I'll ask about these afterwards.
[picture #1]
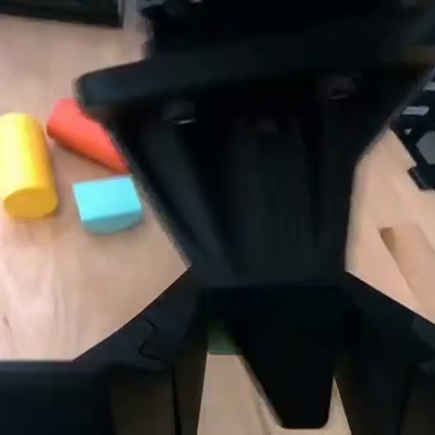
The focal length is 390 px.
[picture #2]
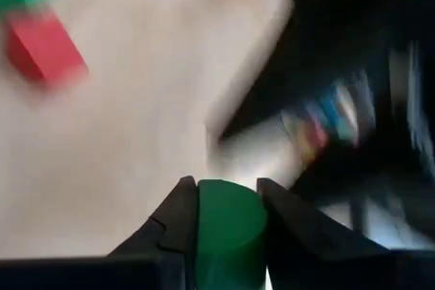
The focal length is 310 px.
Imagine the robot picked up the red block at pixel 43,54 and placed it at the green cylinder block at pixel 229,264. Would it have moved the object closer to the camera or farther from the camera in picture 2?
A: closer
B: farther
A

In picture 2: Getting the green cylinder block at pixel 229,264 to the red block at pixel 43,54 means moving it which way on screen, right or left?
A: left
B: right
A

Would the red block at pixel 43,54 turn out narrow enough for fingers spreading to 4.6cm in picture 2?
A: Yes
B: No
A

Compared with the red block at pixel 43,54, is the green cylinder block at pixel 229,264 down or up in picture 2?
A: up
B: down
B

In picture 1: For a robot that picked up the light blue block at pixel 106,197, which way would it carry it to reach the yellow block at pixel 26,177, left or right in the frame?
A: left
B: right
A

